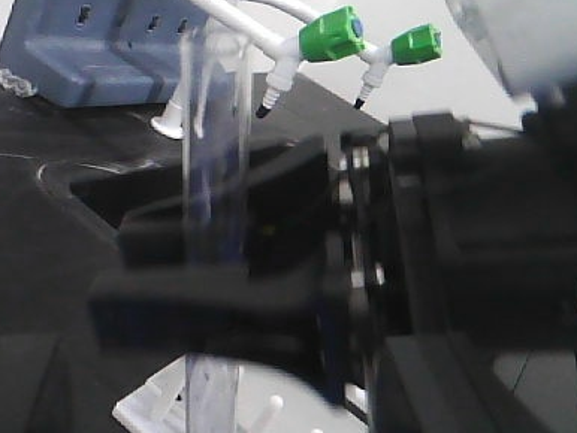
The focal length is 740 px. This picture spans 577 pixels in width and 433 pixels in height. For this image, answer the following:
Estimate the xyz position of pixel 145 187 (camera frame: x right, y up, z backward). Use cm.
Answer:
(-14.4, 2.9, -73.5)

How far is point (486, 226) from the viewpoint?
0.761ft

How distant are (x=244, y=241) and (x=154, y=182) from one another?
0.534 meters

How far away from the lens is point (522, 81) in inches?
8.22

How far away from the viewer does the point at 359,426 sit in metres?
0.433

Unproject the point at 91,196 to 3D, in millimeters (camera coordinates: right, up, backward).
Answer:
(-182, 19, -667)

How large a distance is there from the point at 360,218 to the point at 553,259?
0.058 m

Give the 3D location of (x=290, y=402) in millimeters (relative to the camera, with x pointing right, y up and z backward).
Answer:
(1, -107, -428)

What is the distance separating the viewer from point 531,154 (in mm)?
238

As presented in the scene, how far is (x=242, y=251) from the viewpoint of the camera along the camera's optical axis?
23.6 cm

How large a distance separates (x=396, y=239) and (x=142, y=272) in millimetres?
81

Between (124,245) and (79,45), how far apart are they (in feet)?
2.126

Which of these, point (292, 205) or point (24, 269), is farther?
point (24, 269)

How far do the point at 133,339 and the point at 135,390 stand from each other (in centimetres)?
26.5

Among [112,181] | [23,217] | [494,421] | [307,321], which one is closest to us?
[494,421]

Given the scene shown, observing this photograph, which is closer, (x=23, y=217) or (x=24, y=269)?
(x=24, y=269)

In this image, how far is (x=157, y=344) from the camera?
0.229 m

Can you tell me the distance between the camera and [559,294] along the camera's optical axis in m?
0.232

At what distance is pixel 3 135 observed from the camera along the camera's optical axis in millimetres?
682

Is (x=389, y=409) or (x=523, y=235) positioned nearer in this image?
(x=389, y=409)

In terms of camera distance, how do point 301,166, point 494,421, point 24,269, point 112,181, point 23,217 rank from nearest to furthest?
point 494,421
point 301,166
point 24,269
point 23,217
point 112,181

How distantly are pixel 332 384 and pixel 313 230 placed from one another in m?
0.051

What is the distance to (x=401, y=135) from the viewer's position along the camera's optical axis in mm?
246
